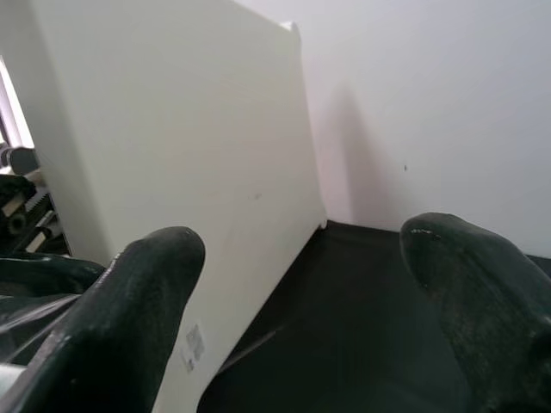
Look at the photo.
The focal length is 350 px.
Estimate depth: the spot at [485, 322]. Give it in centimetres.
6.7 cm
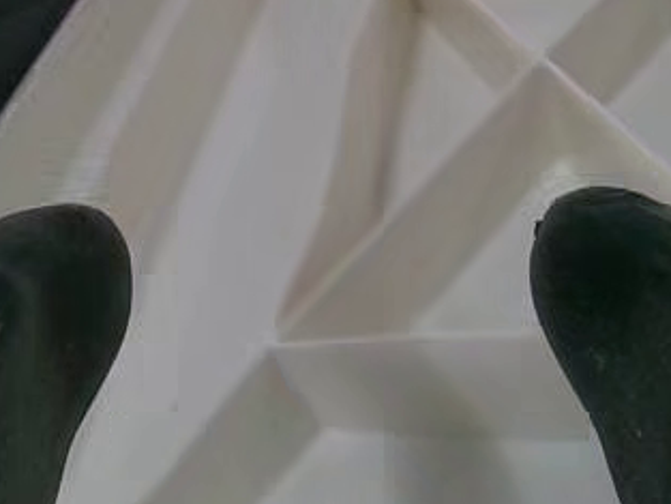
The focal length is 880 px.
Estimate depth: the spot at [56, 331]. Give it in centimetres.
8.1 cm
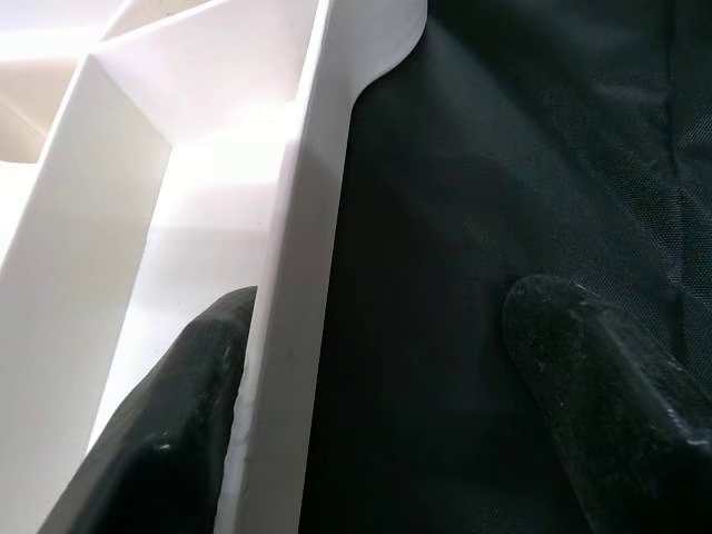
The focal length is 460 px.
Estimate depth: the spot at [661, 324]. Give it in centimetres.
8.9 cm
